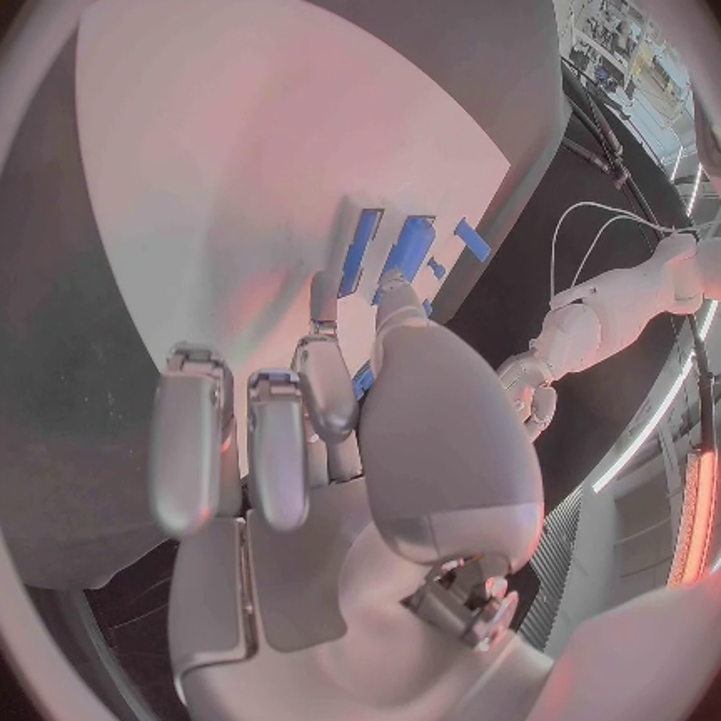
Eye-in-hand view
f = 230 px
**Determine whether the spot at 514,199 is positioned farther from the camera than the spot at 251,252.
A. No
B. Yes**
B

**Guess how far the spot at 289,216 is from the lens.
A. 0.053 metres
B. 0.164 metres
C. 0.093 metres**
C

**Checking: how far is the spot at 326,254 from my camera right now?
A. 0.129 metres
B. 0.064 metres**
A

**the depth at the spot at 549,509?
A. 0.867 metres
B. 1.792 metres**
A

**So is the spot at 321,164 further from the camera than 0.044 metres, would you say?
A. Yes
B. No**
A

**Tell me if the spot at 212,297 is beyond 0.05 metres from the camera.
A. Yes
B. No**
A

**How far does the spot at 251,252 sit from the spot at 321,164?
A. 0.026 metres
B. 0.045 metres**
B

